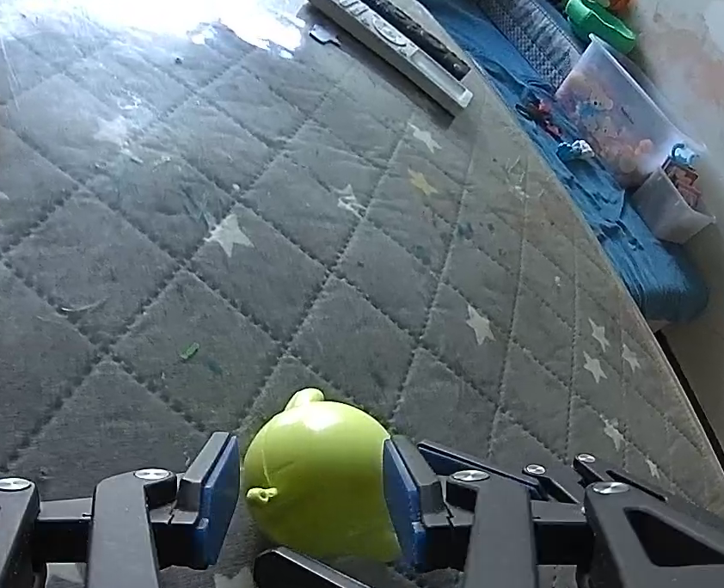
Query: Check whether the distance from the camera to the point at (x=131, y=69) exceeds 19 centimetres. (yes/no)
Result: yes
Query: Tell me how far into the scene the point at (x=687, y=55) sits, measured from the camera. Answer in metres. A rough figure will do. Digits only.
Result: 1.78
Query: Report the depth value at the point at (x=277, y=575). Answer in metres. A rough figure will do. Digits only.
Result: 0.17
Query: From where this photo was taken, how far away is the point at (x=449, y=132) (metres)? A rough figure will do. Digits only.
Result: 0.47
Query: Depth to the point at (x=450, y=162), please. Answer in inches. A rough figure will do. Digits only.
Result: 17
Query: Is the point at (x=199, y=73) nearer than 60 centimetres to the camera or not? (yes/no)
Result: yes
